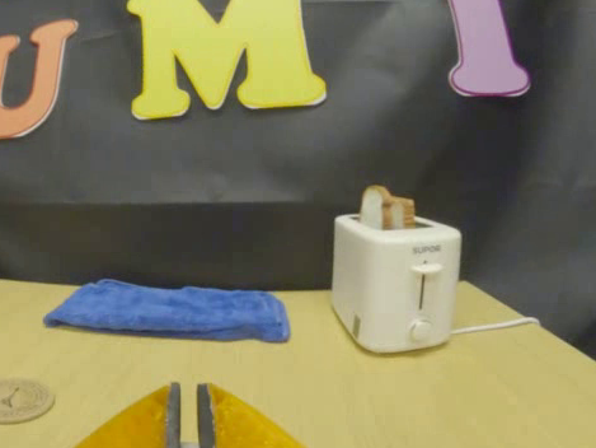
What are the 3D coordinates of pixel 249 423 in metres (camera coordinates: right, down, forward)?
(-0.011, 0.070, 0.111)

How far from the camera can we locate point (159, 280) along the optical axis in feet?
2.357

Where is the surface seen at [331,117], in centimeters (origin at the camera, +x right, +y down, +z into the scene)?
(6.1, -19.6, 65.0)

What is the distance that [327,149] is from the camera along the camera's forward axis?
65.6 centimetres

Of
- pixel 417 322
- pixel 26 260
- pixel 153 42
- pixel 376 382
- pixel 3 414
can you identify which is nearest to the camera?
pixel 3 414

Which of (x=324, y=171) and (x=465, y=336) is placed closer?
(x=465, y=336)

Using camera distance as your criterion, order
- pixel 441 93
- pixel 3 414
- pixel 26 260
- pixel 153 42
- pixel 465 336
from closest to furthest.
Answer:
pixel 3 414 < pixel 465 336 < pixel 441 93 < pixel 153 42 < pixel 26 260

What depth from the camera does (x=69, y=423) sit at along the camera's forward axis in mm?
287

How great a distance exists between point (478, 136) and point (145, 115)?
598mm

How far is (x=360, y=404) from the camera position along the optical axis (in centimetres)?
36.5

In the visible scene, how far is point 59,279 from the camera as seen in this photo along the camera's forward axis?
0.731 metres

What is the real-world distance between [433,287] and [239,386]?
251 millimetres

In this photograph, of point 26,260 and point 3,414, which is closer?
point 3,414

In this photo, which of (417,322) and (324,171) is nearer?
(417,322)

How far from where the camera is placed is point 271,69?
0.653m

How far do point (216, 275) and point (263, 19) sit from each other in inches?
21.08

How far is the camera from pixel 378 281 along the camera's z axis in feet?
1.507

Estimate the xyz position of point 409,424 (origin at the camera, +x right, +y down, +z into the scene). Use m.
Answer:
(0.115, 0.205, 0.323)

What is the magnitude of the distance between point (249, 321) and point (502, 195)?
48.3cm

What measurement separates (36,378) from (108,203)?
1.398ft

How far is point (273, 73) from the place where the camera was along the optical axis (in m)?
0.654

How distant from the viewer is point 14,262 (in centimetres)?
73.6

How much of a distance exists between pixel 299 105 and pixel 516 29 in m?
0.438
